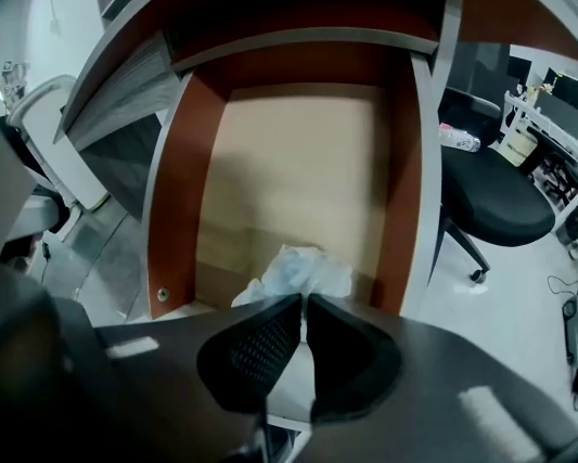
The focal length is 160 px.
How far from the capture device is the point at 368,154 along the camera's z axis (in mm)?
116

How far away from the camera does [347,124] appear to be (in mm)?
119

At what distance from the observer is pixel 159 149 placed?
0.347 ft

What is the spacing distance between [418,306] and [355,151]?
12.0 centimetres

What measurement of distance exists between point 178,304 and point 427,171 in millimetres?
231

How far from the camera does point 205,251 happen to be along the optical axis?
0.167 metres

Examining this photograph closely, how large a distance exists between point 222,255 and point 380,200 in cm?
15.3

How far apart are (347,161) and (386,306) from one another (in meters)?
0.112

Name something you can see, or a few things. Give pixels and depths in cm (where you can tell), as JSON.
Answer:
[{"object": "white chair", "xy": [43, 150]}, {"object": "wooden drawer", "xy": [289, 161], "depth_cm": 13.6}, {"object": "white crumpled paper", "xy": [293, 271], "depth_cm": 11.4}, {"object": "black office chair", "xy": [493, 197]}]

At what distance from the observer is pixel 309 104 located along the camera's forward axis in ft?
0.417

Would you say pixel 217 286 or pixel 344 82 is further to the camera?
pixel 217 286

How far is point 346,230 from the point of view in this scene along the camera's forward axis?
12.6 cm

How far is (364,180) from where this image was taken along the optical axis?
119 millimetres

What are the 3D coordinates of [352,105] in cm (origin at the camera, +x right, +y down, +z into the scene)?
(5.6, -11.4, 11.6)

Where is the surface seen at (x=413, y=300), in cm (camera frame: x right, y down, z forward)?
(6.2, 3.7, 6.8)

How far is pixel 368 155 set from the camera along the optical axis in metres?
0.116

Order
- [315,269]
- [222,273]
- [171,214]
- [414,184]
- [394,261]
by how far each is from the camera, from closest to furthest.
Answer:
1. [414,184]
2. [394,261]
3. [315,269]
4. [171,214]
5. [222,273]

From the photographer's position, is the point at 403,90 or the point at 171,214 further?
the point at 171,214
